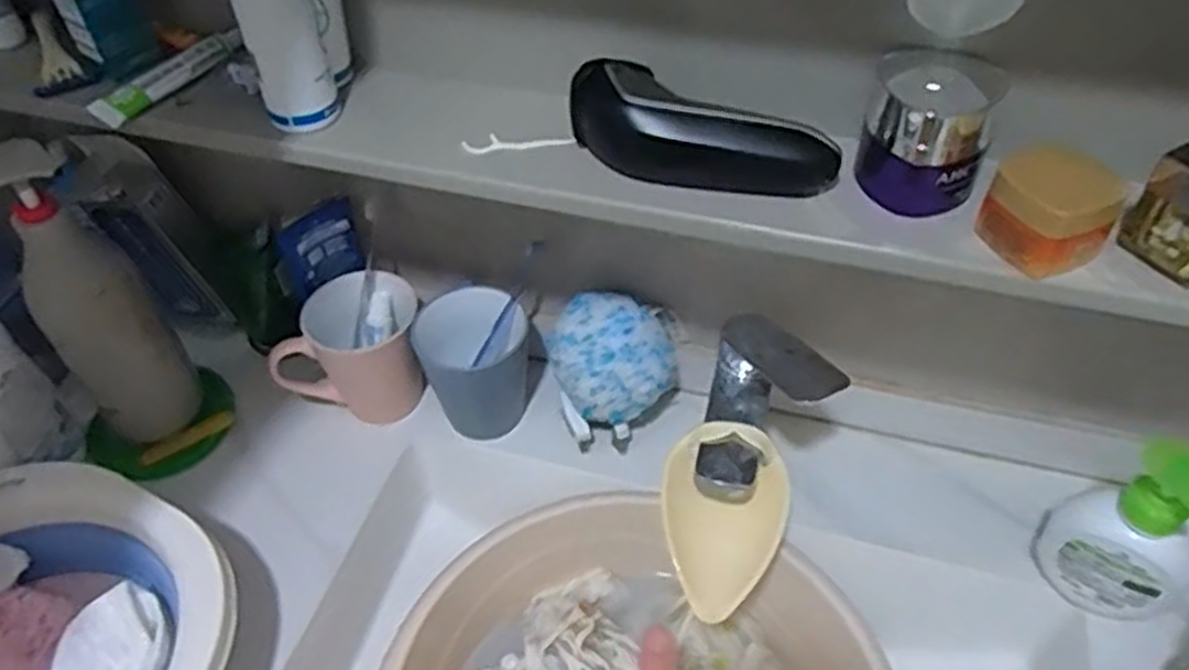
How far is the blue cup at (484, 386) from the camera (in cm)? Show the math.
Endpoints: (475, 285), (475, 440)
True size ≈ 12.6 cm
Size in pixels = 440 − 285 = 155 px
Focal length ≈ 870 px
Depth = focal length × true size ÷ size in pixels = 870 × 12.6 ÷ 155 = 70.7 cm
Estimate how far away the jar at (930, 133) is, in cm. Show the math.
Endpoints: (949, 51), (906, 216)
True size ≈ 9.4 cm
Size in pixels = √((949 − 906)² + (216 − 51)²) = 171 px
Depth = focal length × true size ÷ size in pixels = 870 × 9.4 ÷ 171 = 47.8 cm
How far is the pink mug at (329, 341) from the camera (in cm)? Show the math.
Endpoints: (268, 366), (420, 366)
True size ≈ 12.9 cm
Size in pixels = 420 − 268 = 152 px
Depth = focal length × true size ÷ size in pixels = 870 × 12.9 ÷ 152 = 73.8 cm
